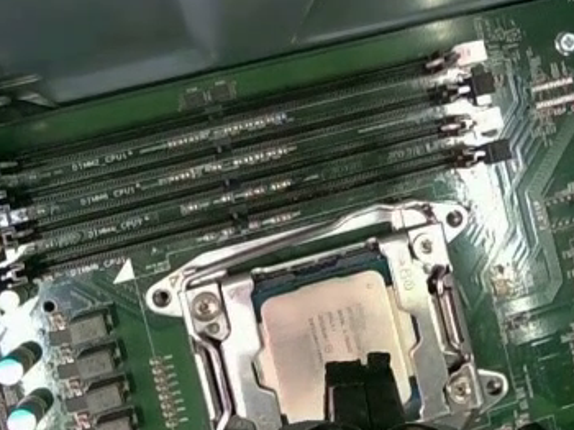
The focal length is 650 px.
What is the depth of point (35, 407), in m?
0.185
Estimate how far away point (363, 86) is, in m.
0.204
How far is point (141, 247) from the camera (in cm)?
19.5
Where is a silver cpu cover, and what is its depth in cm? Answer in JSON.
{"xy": [266, 324], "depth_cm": 19.2}
